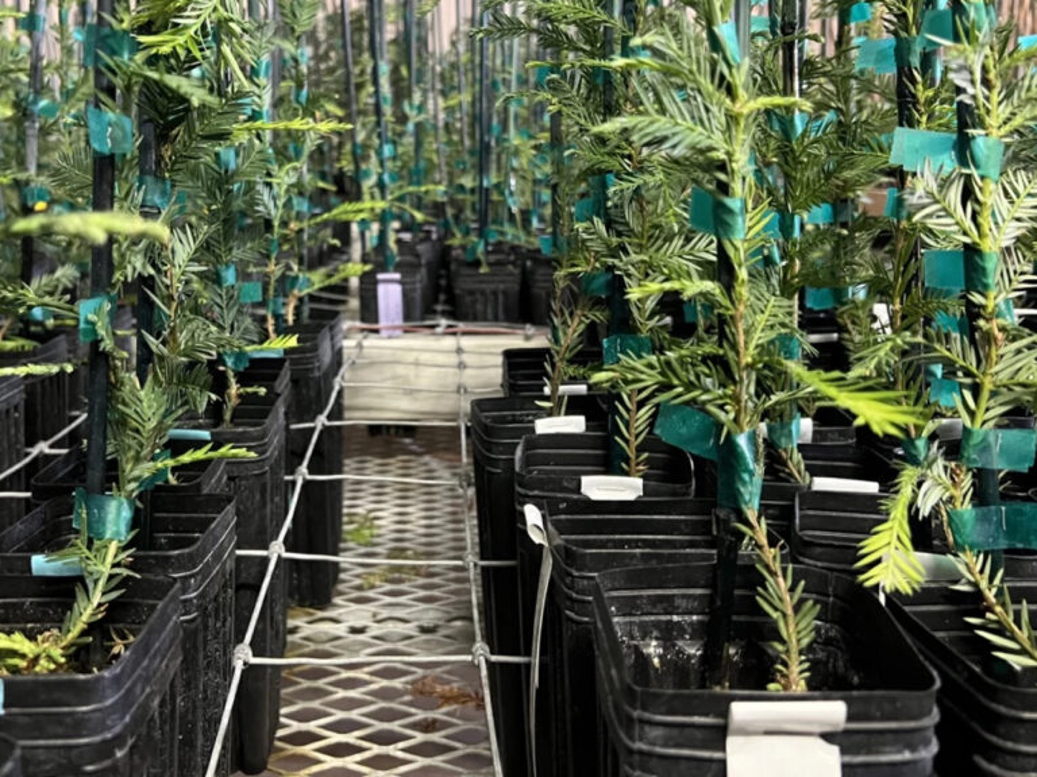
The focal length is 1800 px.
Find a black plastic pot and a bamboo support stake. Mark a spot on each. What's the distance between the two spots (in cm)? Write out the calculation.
Black plastic pot: pixel (323, 459), depth ~ 172.0 cm
Bamboo support stake: pixel (377, 84), depth ~ 233.2 cm
Difference across the image ~ 42.0 cm
Depth difference = 233.2 - 172.0 = 61.2 cm
Distance = sqrt(difference across the image**2 + depth difference**2) = sqrt(42.0**2 + 61.2**2) = 74.2 cm
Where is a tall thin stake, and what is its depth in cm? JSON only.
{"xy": [39, 29], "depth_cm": 177.1}
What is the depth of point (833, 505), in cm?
116.7
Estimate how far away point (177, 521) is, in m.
1.162
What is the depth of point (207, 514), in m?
1.171
